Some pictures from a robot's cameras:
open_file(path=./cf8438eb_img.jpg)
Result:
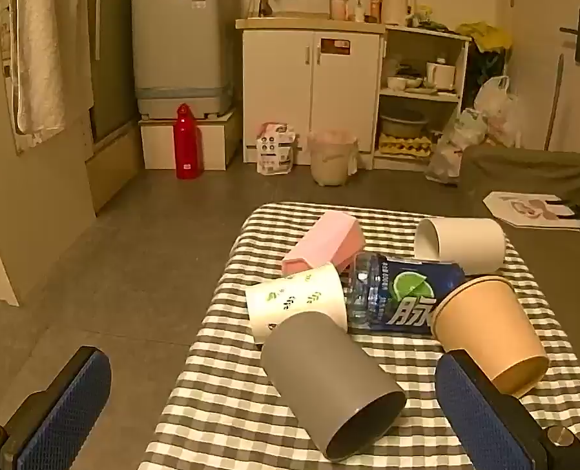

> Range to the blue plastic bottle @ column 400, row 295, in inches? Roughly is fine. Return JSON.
{"answer_in": 14}
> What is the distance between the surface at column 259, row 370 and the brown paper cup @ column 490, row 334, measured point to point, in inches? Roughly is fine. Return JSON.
{"answer_in": 8}
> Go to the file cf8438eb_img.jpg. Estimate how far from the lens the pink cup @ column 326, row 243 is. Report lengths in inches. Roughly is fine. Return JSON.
{"answer_in": 17}
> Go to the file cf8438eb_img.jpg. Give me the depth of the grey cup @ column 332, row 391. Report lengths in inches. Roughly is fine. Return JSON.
{"answer_in": 10}
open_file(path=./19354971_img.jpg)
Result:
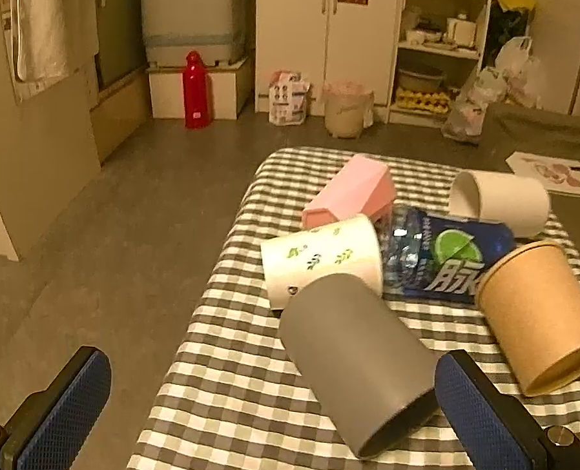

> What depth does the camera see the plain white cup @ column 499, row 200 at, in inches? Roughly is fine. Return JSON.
{"answer_in": 14}
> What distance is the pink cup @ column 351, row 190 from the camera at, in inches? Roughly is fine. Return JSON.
{"answer_in": 14}
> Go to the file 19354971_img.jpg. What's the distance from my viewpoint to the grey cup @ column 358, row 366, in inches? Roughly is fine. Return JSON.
{"answer_in": 8}
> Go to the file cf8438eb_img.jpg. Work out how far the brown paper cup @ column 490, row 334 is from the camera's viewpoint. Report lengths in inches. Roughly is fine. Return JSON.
{"answer_in": 11}
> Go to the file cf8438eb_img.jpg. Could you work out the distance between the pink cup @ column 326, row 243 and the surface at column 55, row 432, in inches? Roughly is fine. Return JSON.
{"answer_in": 14}
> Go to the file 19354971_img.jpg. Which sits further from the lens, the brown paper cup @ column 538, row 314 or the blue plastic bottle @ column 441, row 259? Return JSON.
{"answer": "blue plastic bottle"}
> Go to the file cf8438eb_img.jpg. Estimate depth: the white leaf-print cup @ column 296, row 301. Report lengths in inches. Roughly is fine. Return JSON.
{"answer_in": 13}
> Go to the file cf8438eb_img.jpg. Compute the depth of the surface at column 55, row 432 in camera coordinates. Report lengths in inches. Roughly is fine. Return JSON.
{"answer_in": 3}
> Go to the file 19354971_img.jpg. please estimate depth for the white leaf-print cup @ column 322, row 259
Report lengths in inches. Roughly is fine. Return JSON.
{"answer_in": 11}
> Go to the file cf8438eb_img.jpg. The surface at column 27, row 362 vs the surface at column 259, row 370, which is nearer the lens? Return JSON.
{"answer": "surface at column 259, row 370"}
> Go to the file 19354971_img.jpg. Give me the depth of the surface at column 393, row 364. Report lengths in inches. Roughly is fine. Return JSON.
{"answer_in": 8}
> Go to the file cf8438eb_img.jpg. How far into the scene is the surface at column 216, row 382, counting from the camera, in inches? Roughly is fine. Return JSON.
{"answer_in": 12}
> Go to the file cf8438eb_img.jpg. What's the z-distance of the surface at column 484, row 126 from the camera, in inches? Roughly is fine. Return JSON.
{"answer_in": 76}
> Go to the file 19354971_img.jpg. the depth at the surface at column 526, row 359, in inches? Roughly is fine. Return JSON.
{"answer_in": 9}
